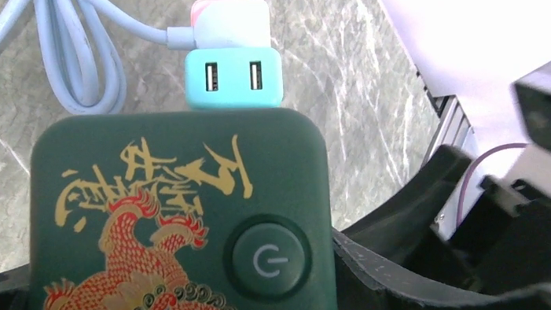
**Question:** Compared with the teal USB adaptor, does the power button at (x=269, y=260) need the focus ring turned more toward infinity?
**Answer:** no

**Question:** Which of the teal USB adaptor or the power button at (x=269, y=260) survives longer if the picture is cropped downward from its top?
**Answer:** the power button

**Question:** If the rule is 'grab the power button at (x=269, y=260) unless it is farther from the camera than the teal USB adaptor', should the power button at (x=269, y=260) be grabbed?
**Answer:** yes

